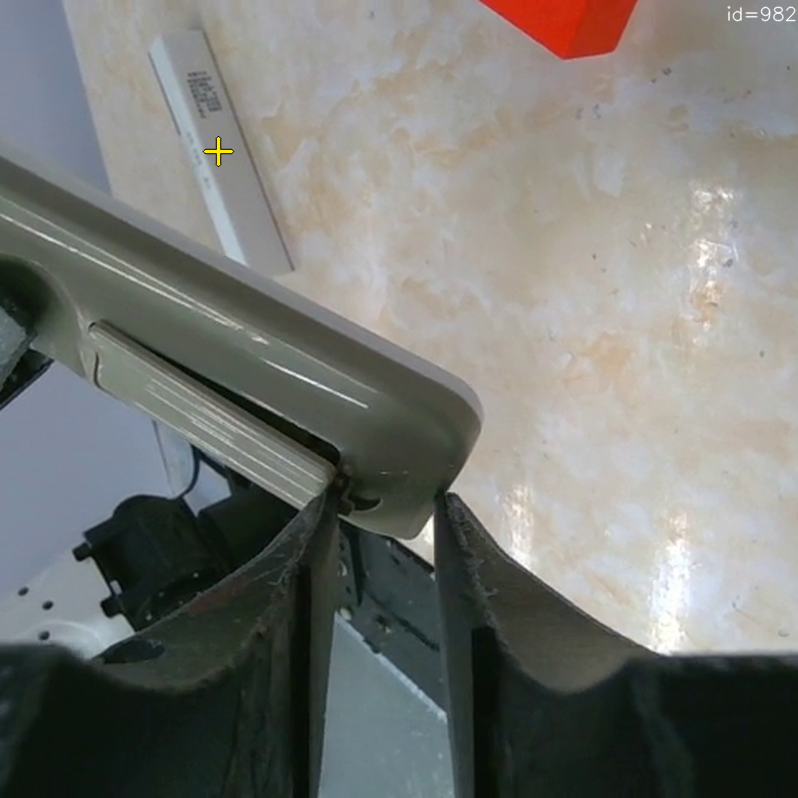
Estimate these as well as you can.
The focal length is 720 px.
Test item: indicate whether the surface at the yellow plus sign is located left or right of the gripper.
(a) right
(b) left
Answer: (b) left
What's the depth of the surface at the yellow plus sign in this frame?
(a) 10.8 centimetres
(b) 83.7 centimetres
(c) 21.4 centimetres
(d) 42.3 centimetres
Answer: (d) 42.3 centimetres
